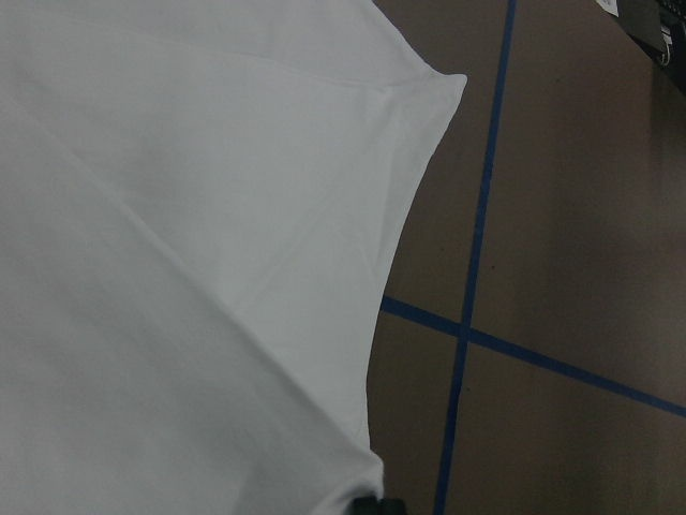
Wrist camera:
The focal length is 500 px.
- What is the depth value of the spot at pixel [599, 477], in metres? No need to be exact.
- Close to 0.43 m.
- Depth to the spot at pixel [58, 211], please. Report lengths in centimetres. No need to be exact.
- The depth is 21 cm.
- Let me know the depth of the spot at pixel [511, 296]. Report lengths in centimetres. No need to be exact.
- Close to 39 cm.
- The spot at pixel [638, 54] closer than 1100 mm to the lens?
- Yes
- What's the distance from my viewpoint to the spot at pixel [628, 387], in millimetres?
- 479 mm, roughly.
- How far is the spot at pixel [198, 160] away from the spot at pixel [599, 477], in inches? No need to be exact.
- Around 17 in.
